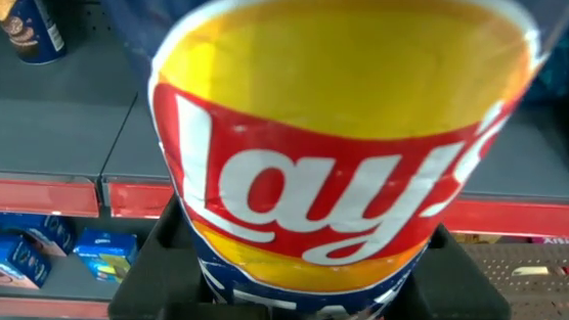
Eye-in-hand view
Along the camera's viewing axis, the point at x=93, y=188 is 14.0 inches out.
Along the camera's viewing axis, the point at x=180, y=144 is 2.1 inches out.
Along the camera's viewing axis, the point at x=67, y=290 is 24.9 inches out.
